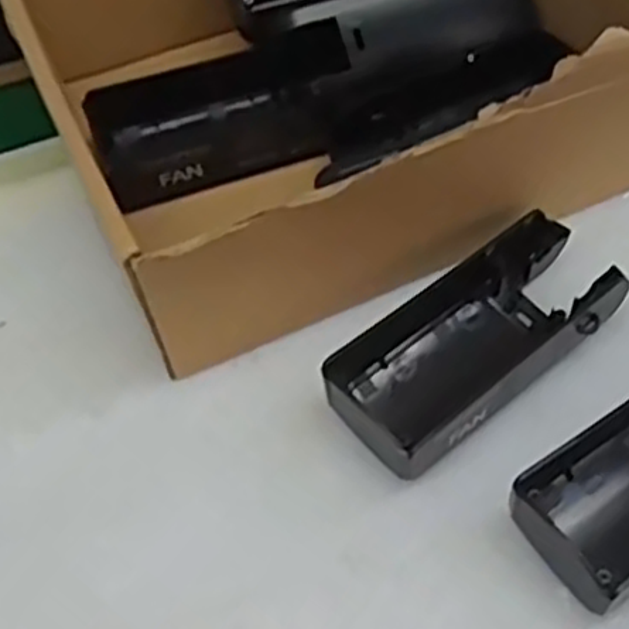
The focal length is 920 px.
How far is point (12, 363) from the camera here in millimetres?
343

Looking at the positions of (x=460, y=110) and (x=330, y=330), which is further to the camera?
(x=460, y=110)

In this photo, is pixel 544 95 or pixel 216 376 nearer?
pixel 544 95

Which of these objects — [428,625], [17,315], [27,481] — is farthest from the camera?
[17,315]

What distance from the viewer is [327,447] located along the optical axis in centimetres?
31.1

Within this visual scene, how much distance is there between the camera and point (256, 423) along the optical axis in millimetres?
318

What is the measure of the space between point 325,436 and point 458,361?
0.179ft

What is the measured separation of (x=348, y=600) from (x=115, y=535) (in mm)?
76

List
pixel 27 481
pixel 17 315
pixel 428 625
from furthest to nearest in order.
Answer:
pixel 17 315
pixel 27 481
pixel 428 625

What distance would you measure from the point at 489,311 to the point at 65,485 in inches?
6.15

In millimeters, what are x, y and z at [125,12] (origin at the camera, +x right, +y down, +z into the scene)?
(-80, -129, 404)

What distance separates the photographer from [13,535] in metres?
0.30

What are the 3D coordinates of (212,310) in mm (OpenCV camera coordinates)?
(-34, -1, 324)

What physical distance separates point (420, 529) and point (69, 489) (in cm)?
11.4

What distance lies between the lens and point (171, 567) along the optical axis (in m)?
0.29

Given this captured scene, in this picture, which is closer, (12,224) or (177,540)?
(177,540)

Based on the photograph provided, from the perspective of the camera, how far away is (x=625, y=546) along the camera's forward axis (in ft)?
0.91

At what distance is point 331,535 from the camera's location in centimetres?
29.3

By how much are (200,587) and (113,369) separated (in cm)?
8.9

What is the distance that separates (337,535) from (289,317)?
0.08m

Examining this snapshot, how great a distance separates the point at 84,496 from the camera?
30.6 centimetres

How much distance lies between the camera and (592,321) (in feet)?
1.02

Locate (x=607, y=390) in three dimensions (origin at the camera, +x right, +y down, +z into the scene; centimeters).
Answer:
(10.1, 2.6, 30.7)
